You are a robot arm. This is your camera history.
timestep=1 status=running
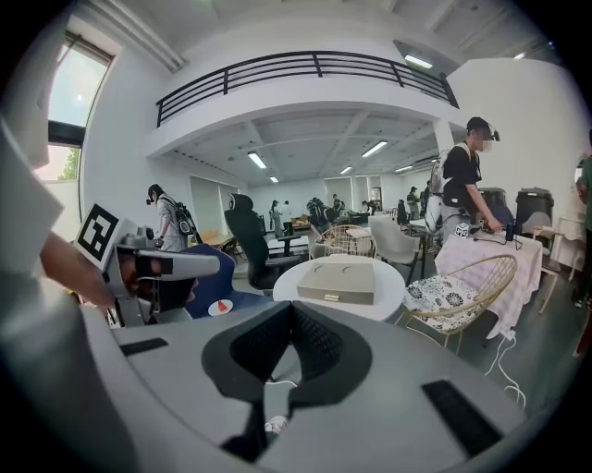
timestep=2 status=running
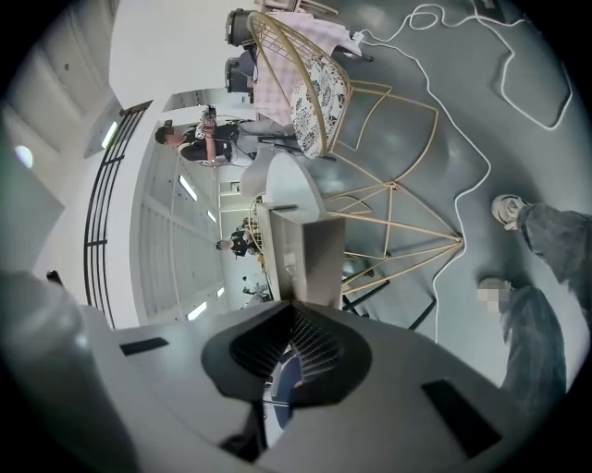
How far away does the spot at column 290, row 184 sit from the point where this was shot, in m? Roughly 0.2 m.
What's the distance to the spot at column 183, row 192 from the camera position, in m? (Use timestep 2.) Roughly 3.3 m.
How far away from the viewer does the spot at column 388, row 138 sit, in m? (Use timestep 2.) Roughly 0.6 m.
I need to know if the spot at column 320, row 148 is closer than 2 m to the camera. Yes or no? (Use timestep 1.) No.
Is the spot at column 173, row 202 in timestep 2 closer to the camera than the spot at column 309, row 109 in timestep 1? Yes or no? No.
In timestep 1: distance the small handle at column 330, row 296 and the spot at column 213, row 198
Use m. Roughly 4.6 m.
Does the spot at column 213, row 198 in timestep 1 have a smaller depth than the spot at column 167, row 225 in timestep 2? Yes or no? No.
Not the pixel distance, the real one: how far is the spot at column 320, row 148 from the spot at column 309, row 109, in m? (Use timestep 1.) Roughly 2.2 m.
